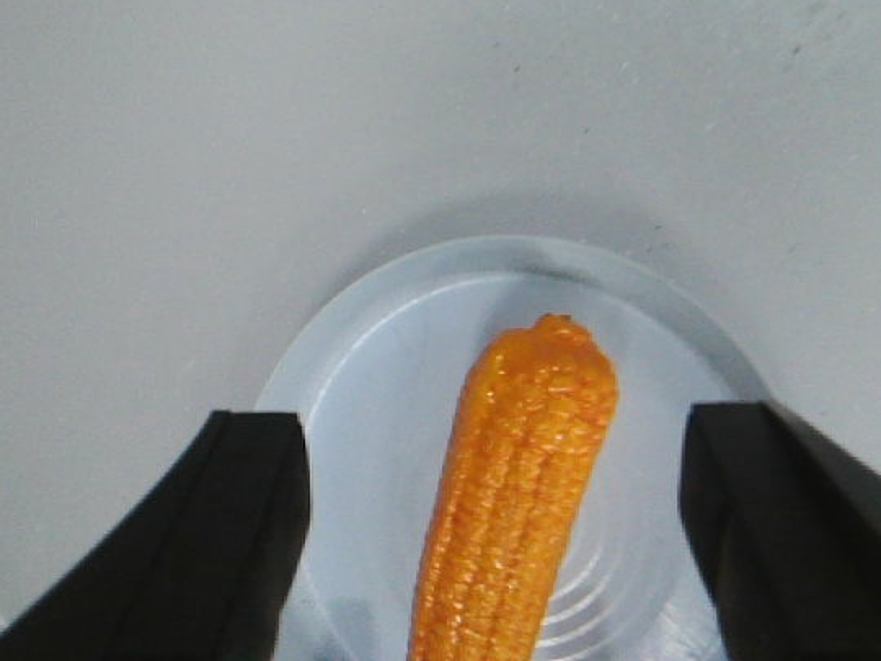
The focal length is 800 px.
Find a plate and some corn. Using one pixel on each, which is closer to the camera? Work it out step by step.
Plate: at (372, 376), depth: about 27.6 cm
Corn: at (539, 395), depth: about 22.0 cm
Depths: 22.0 < 27.6
Closer to the camera: corn
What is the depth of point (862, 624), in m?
0.076
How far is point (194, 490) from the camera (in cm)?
9.2
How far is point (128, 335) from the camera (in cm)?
29.7
